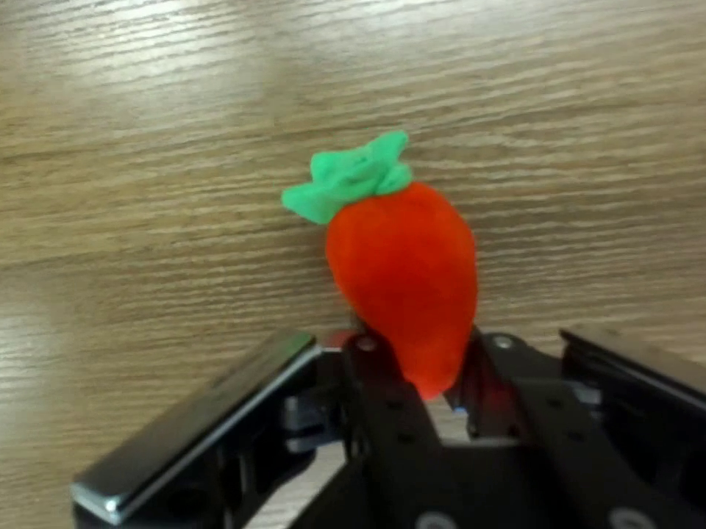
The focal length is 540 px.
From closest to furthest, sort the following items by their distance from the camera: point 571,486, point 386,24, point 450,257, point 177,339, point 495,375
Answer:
point 571,486 → point 495,375 → point 450,257 → point 386,24 → point 177,339

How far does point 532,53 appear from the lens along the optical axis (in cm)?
17.8

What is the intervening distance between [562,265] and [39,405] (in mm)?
204

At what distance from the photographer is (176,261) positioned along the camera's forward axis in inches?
7.51

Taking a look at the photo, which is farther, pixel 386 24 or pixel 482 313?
pixel 482 313

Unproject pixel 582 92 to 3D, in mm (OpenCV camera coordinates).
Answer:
(74, -56, 182)

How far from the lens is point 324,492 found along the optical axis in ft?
0.287

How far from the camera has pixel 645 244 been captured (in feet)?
0.635

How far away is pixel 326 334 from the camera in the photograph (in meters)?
0.198

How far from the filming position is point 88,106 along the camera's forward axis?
0.585 feet

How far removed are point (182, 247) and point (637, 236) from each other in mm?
158

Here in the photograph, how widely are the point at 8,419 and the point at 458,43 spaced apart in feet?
0.714

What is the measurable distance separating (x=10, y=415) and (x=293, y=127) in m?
0.158

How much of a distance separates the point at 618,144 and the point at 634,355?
0.288 feet

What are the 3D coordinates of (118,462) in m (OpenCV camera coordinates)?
(-0.039, 0.033, 0.087)

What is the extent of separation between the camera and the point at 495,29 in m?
0.176

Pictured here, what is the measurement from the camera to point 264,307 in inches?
7.70

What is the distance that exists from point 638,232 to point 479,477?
13.6 centimetres

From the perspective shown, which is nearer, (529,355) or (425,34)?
(529,355)

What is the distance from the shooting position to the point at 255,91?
178 millimetres

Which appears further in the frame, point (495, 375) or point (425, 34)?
point (425, 34)

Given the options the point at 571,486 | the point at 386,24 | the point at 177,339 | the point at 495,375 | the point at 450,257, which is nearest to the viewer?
the point at 571,486

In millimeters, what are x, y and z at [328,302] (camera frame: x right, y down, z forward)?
(-9, 14, 195)
